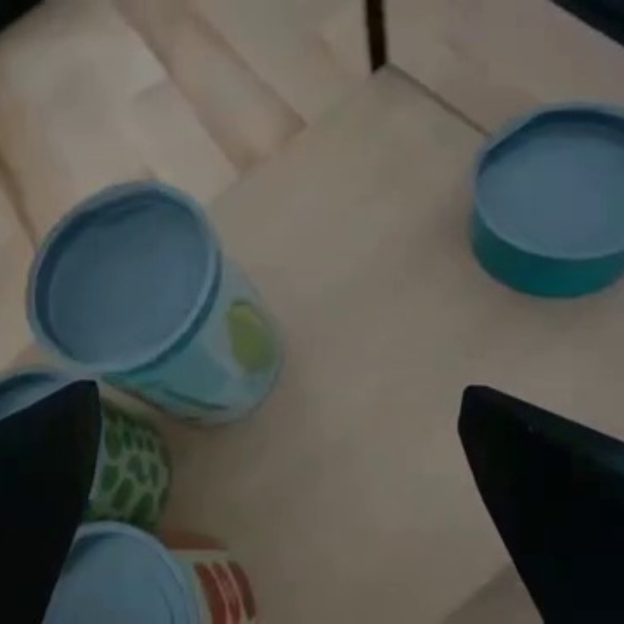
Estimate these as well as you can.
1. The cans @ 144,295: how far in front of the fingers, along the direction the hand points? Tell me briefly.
The cans @ 144,295: 80 millimetres.
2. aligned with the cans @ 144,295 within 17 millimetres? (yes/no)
no
